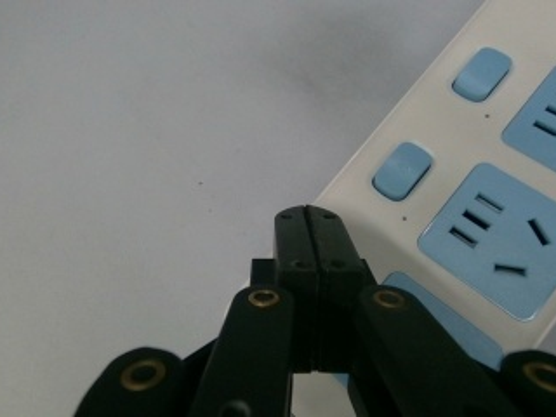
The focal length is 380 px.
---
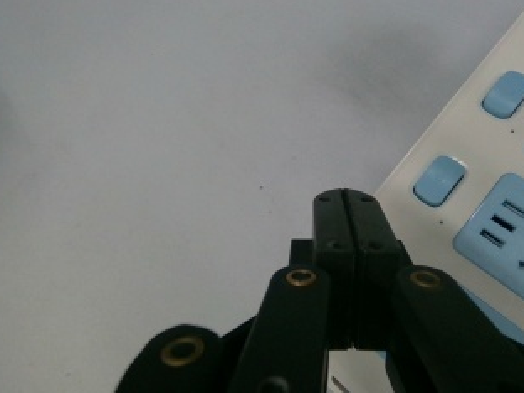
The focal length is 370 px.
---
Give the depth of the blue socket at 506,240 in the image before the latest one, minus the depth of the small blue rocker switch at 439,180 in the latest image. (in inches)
-1.0 inches
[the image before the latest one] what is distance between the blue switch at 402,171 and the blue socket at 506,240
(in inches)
1.3 inches
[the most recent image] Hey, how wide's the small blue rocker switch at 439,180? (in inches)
0.5 inches
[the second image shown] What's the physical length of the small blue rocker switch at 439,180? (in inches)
0.7 inches
